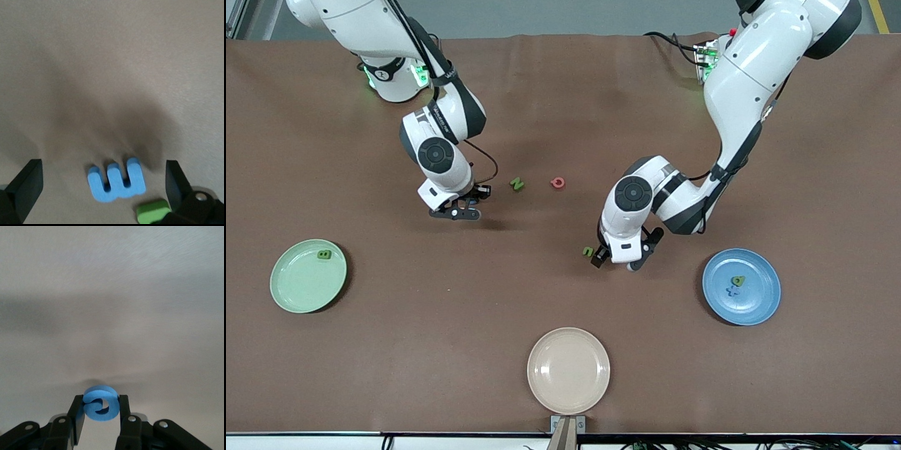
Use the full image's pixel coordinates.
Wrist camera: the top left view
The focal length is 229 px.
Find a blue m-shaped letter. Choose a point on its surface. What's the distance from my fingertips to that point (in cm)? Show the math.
Where the fingertips would meet: pixel (104, 174), depth ≈ 16.4 cm
Blue m-shaped letter: pixel (116, 182), depth ≈ 15.2 cm
Ahead = object depth − fingertip depth = 15.2 − 16.4 = -1.2 cm
Right of the fingertips ≈ 0.9 cm
Down from the fingertips ≈ 0.1 cm
Total distance = √(ahead² + right² + down²) = √((-1.2)² + 0.9² + 0.1²) = 1.5 cm
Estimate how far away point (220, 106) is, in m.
0.15
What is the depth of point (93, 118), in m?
0.15
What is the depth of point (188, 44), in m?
0.14
